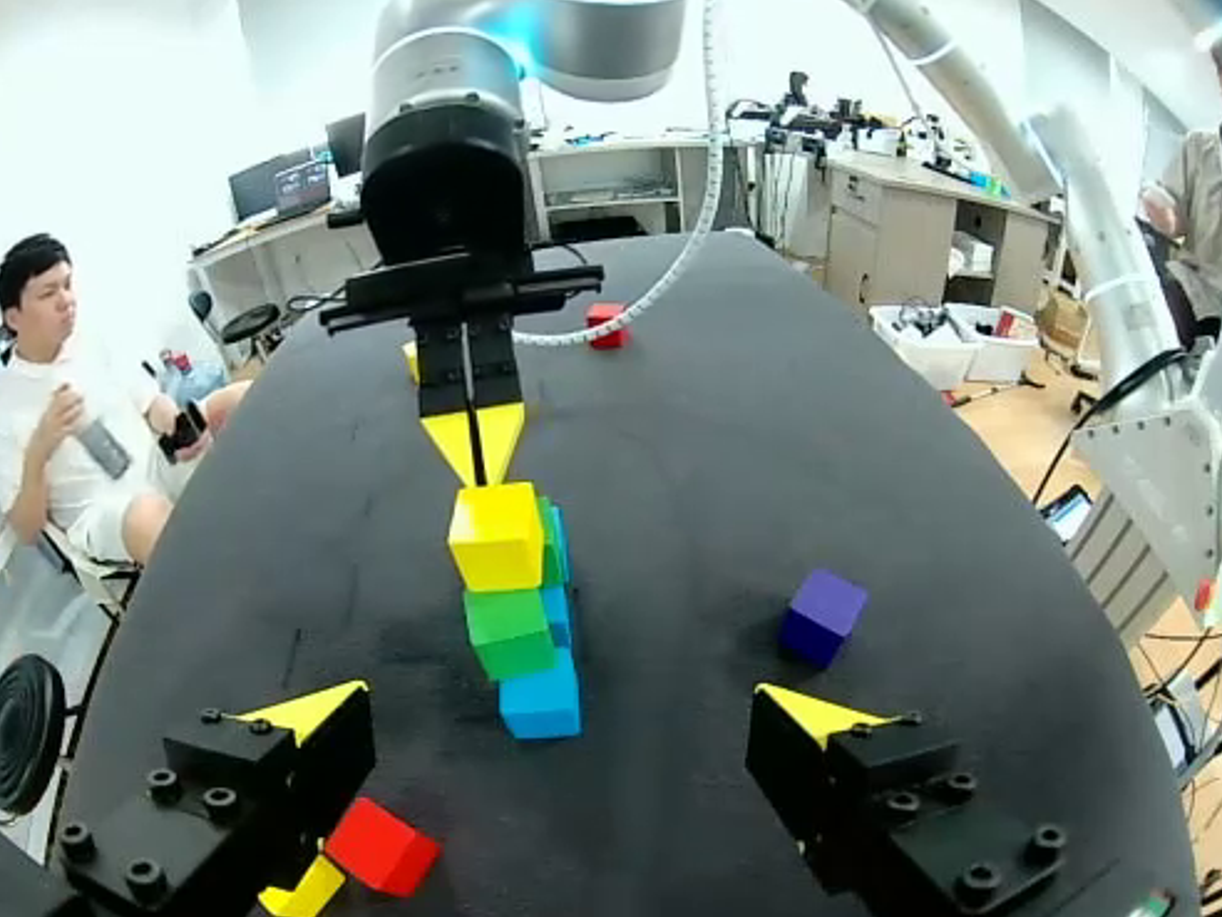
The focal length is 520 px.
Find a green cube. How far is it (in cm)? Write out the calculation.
Position in the image: (510, 627)
Endpoints: (470, 639), (547, 623)
Span in pixels = sqrt((547 - 470)^2 + (639 - 623)^2) = 79 px
True span: about 3.0 cm
Distance from the camera = focal length * true span / span in pixels = 520 * 3.0 / 79 = 19.7 cm
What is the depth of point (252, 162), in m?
2.29
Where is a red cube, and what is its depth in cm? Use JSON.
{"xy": [376, 848], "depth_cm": 16.1}
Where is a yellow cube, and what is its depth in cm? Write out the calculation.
Position in the image: (497, 538)
Endpoints: (495, 485), (495, 590)
Span in pixels = 590 - 485 = 105 px
True span: about 4.1 cm
Distance from the camera = focal length * true span / span in pixels = 520 * 4.1 / 105 = 20.3 cm
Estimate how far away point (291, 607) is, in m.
0.29
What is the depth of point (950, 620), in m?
0.22
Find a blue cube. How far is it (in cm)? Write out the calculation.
Position in the image: (542, 699)
Endpoints: (499, 698), (576, 692)
Span in pixels = sqrt((576 - 499)^2 + (698 - 692)^2) = 77 px
True span: about 3.2 cm
Distance from the camera = focal length * true span / span in pixels = 520 * 3.2 / 77 = 21.6 cm
